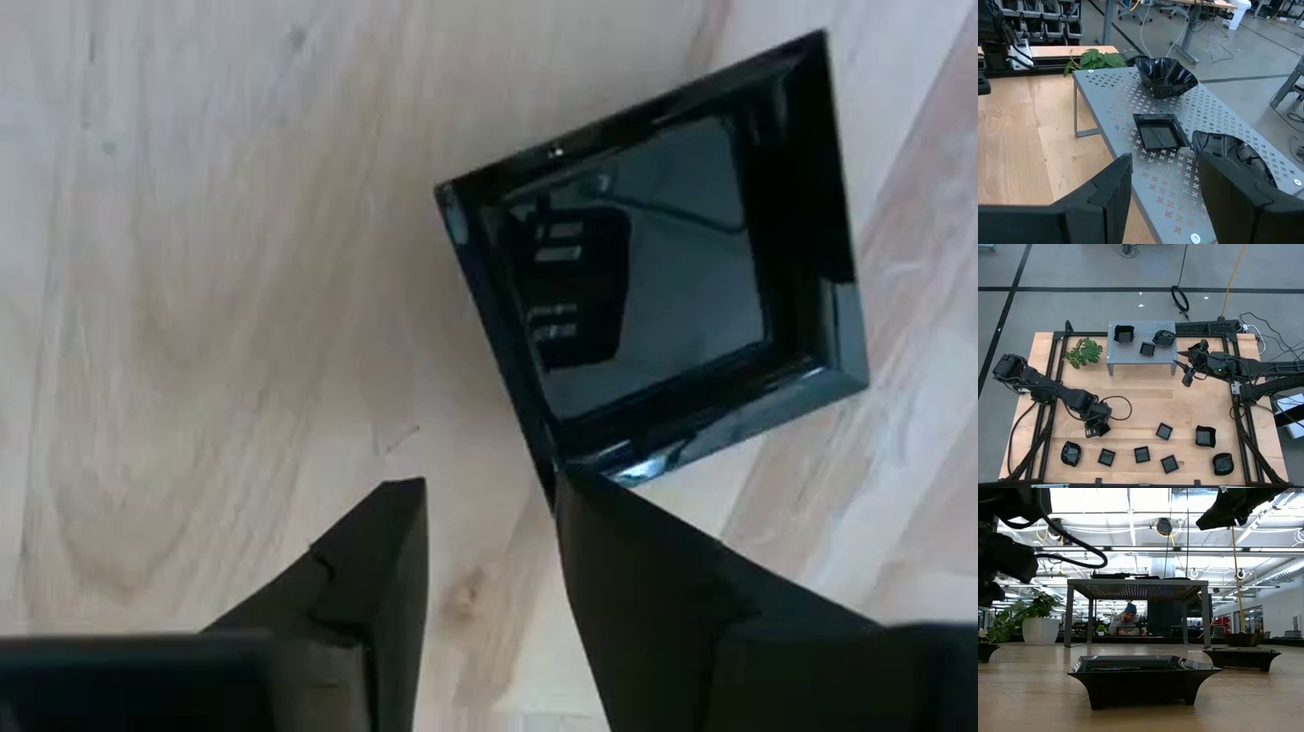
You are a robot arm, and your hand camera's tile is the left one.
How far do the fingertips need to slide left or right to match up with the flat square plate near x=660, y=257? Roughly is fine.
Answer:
3 centimetres right.
